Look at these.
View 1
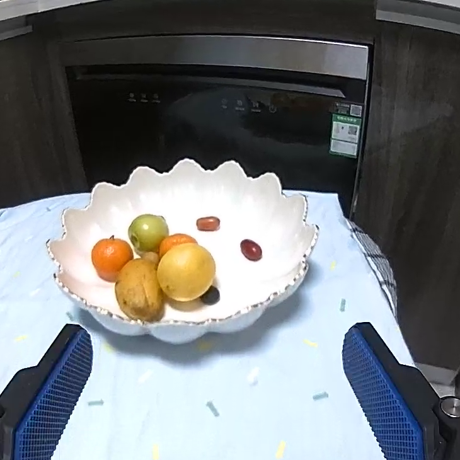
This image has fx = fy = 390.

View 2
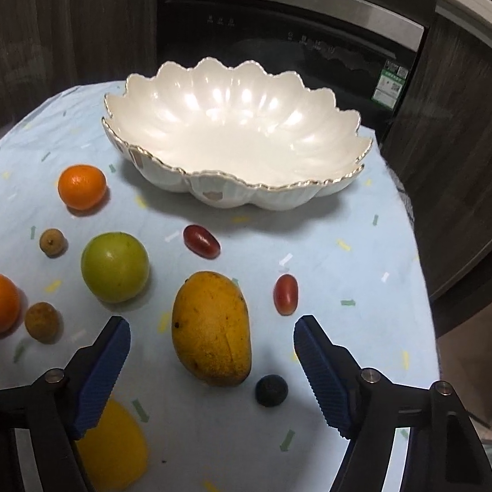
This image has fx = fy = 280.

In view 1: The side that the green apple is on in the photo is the left.
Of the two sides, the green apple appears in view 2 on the left.
